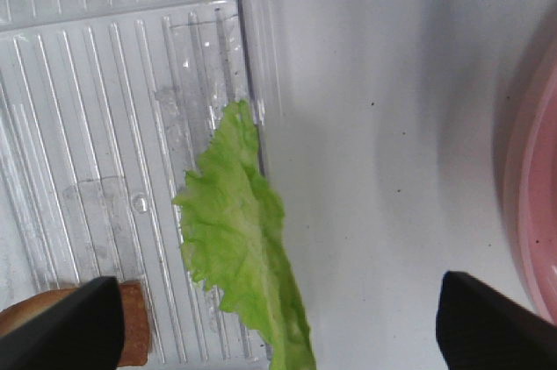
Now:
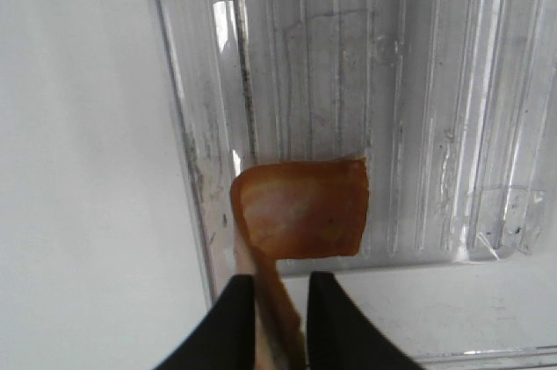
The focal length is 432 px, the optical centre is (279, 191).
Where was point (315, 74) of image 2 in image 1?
[90, 221]
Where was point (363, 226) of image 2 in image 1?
[145, 340]
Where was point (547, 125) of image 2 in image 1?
hidden
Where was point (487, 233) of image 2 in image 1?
[260, 345]
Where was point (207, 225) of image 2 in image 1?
hidden
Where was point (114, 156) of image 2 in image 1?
out of view
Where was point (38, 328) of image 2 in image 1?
out of view
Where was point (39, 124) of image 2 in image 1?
out of view
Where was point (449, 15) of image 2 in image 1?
[180, 178]
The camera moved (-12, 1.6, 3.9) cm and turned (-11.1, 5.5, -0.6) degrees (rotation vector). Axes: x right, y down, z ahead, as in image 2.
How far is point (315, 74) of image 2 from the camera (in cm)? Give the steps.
Match in image 1: (90, 221)
Lens distortion: small
Corrected for the turn = (90, 221) rotated by (11.1, -5.5, 0.6) degrees = (37, 134)
Disparity in x = 37 − 315 = -278 px
Pixels from centre = 37 − 279 = -242 px
Depth = (focal length × move right − pixels from centre × move ahead) ÷ disparity = (432 × (-12) − (-242) × 3.9) ÷ (-278) = (-5184 − (-943.8)) ÷ (-278) = -4240.2 ÷ (-278) = 15.3 cm
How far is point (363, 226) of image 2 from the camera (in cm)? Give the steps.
Match in image 1: (145, 340)
Lens distortion: small
Corrected for the turn = (145, 340) rotated by (11.1, -5.5, 0.6) degrees = (104, 253)
Disparity in x = 104 − 363 = -259 px
Pixels from centre = 104 − 279 = -175 px
Depth = (focal length × move right − pixels from centre × move ahead) ÷ disparity = (432 × (-12) − (-175) × 3.9) ÷ (-259) = (-5184 − (-682.5)) ÷ (-259) = -4501.5 ÷ (-259) = 17.4 cm
